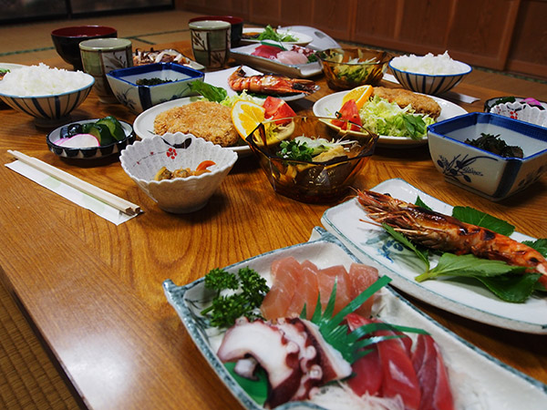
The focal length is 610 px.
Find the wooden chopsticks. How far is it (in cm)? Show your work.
Position in the image: (79, 184)
Edge pixels: (7, 150), (139, 212)
Size in the image = √((139 − 7)² + (212 − 150)²) = 146 px
Physical size ≈ 15.3 cm
Distance = focal length × physical size ÷ size in the image = 610 × 15.3 ÷ 146 = 63.9 cm
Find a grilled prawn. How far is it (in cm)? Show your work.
Position in the image: (450, 232)
Edge pixels: (357, 198), (545, 267)
Size in the image = √((545 − 357)² + (267 − 198)²) = 200 px
Physical size ≈ 18.1 cm
Distance = focal length × physical size ÷ size in the image = 610 × 18.1 ÷ 200 = 55.2 cm
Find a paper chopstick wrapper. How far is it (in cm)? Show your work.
Position in the image: (75, 189)
Edge pixels: (8, 151), (134, 216)
Size in the image = √((134 − 8)² + (216 − 151)²) = 142 px
Physical size ≈ 15.0 cm
Distance = focal length × physical size ÷ size in the image = 610 × 15.0 ÷ 142 = 64.4 cm
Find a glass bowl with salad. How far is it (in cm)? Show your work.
Position in the image: (311, 156)
Edge pixels: (252, 151), (367, 159)
Size in the image = √((367 − 252)² + (159 − 151)²) = 115 px
Physical size ≈ 12.1 cm
Distance = focal length × physical size ÷ size in the image = 610 × 12.1 ÷ 115 = 64.2 cm
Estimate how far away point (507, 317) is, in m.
0.481
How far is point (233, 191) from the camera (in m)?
0.669
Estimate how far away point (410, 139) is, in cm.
72.8
